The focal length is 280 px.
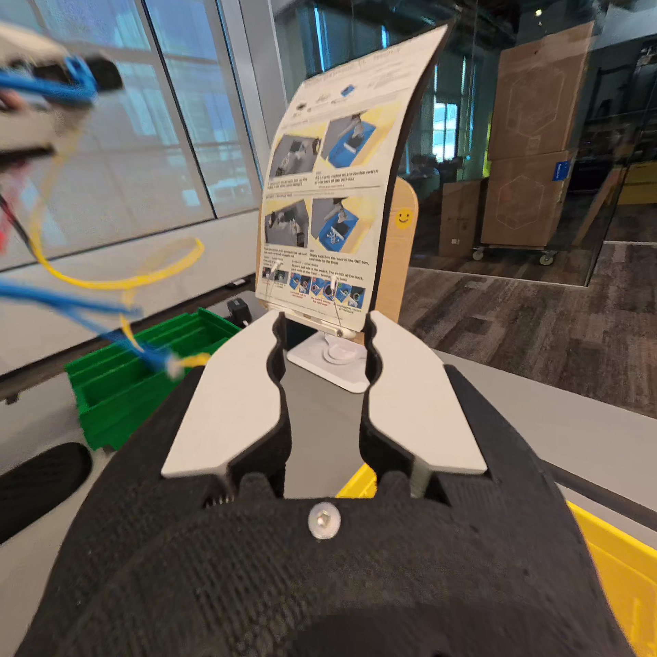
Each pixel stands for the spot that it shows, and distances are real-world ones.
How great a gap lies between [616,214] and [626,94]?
1616 mm

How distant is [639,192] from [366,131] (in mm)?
5164

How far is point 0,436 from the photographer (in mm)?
538

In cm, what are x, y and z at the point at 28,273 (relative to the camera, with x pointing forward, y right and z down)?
(211.9, -230.9, -42.2)

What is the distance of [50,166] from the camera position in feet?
6.98

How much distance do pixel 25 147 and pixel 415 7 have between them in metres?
5.44

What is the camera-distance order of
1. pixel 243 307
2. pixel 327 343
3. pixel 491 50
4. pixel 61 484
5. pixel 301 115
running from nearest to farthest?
pixel 61 484
pixel 301 115
pixel 327 343
pixel 243 307
pixel 491 50

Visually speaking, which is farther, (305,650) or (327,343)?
(327,343)

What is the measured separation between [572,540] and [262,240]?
581 mm

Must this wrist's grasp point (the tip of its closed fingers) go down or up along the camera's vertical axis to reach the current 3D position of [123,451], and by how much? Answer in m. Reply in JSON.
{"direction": "down", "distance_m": 0.036}

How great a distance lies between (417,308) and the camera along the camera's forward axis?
87.78 inches

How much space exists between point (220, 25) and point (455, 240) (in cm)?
320.8

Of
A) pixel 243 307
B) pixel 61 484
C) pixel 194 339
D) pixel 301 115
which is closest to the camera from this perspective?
pixel 61 484

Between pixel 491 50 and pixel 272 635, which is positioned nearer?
pixel 272 635

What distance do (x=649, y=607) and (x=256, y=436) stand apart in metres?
0.32

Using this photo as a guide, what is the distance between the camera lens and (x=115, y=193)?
8.011 ft

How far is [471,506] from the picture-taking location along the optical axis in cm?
5.6

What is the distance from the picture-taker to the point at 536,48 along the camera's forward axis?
6.482ft

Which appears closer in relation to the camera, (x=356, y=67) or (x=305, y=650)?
(x=305, y=650)

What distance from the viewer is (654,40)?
10.947ft

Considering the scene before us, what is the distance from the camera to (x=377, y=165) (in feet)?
1.22

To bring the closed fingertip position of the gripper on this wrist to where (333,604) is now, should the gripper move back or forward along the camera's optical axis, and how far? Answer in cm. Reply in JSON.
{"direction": "back", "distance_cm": 10.4}

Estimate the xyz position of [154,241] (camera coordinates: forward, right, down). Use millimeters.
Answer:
(2687, -1699, -846)

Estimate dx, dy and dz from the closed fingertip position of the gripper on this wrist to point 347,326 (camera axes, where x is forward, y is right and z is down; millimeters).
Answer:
(283, 31, 4)

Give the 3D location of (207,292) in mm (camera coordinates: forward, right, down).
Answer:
(3230, -1418, -423)

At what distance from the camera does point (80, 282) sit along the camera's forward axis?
234.5cm

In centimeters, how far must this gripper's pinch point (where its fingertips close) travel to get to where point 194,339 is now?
65.2
